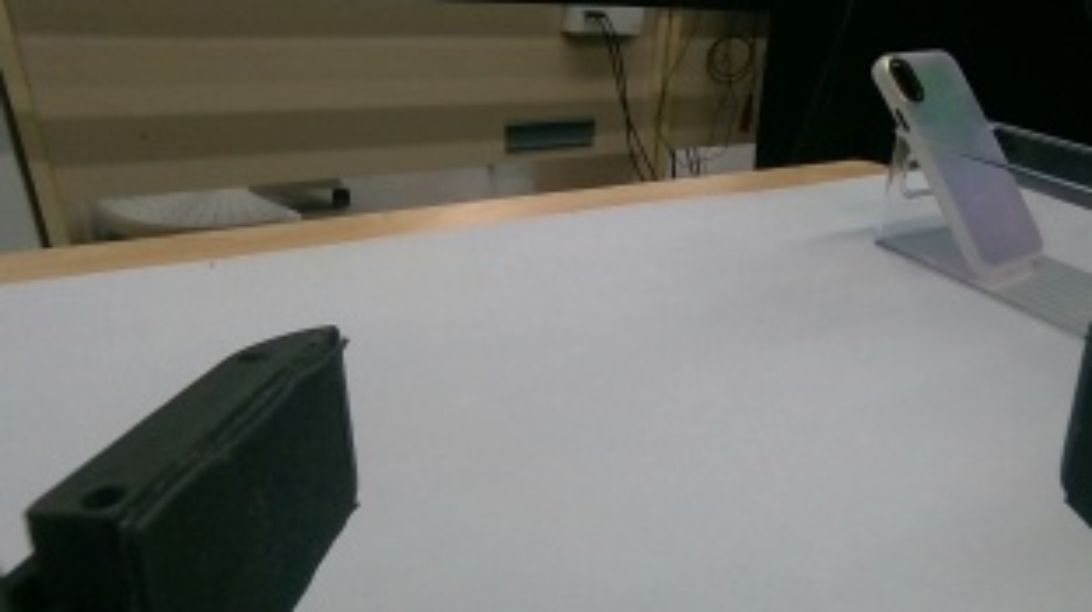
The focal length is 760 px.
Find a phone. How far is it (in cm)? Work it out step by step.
Position in the image: (922, 85)
Edges: (905, 52), (1016, 274)
Size in the image = sqrt((1016 - 905)^2 + (274 - 52)^2) = 248 px
Actual size ≈ 15.2 cm
Depth = focal length * actual size / size in the image = 760 * 15.2 / 248 = 46.6 cm
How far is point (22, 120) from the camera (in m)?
1.130
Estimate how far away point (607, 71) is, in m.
1.575
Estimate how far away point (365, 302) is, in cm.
35.3
